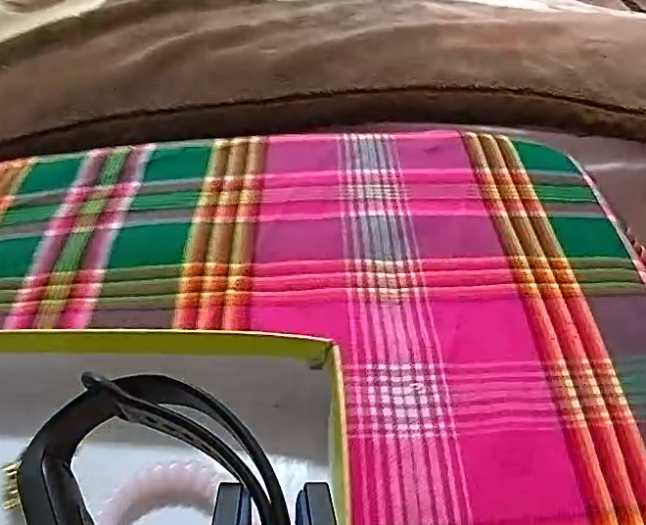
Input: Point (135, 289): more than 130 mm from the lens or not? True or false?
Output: True.
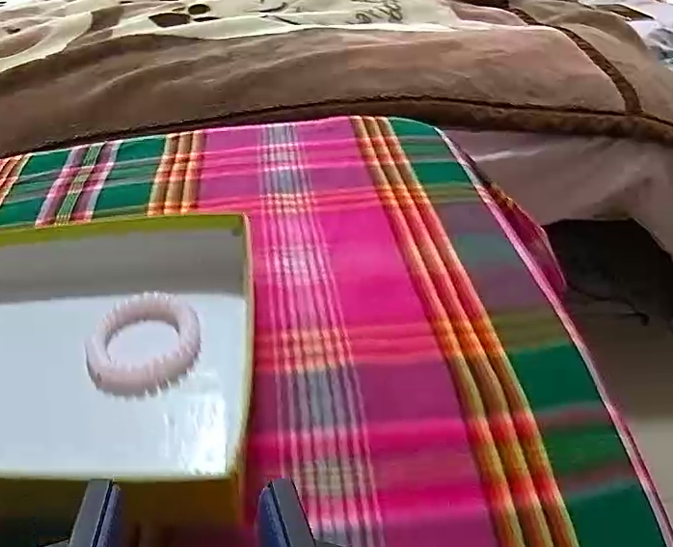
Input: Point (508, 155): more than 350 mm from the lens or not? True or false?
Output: True.
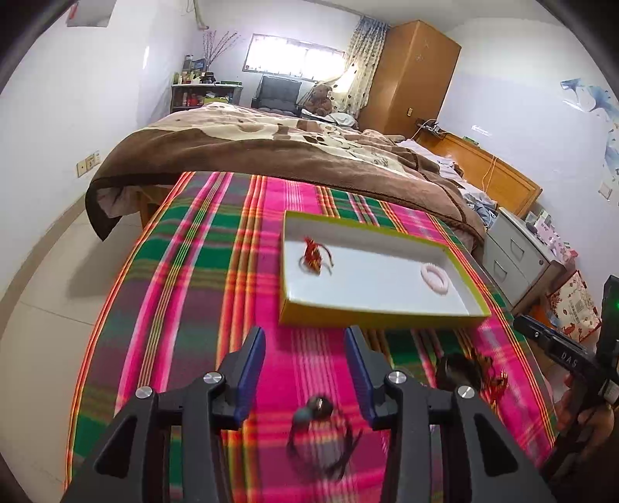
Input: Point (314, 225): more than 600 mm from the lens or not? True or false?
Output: False.
